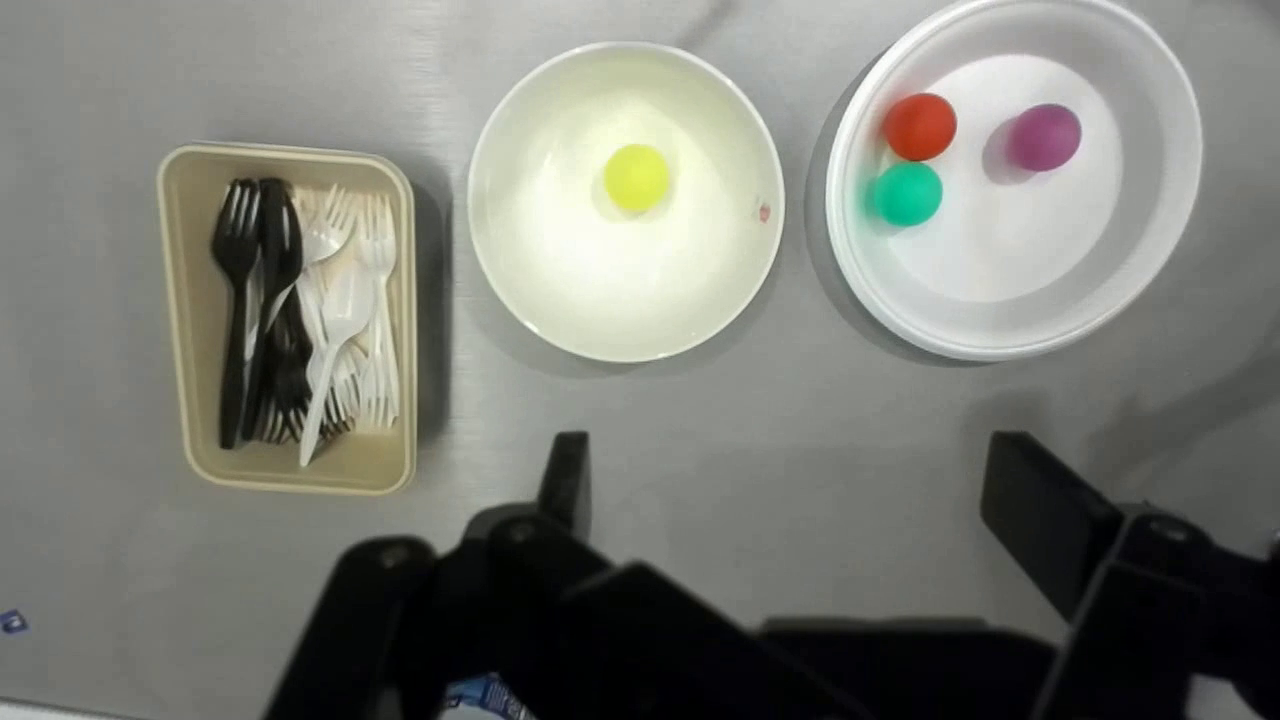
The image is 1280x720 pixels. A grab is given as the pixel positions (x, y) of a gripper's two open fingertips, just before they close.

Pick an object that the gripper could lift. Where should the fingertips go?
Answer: [[987, 169], [1081, 105]]

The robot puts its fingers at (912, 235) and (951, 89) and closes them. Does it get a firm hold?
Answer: Yes

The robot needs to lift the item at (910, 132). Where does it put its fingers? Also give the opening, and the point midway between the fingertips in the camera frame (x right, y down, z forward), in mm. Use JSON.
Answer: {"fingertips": [[884, 230], [943, 89]], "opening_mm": 90, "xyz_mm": [169, -125, 459]}

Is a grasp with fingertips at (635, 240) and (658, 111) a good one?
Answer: Yes

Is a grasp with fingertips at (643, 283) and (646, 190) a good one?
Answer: No

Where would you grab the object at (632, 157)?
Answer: [[588, 173], [682, 177]]

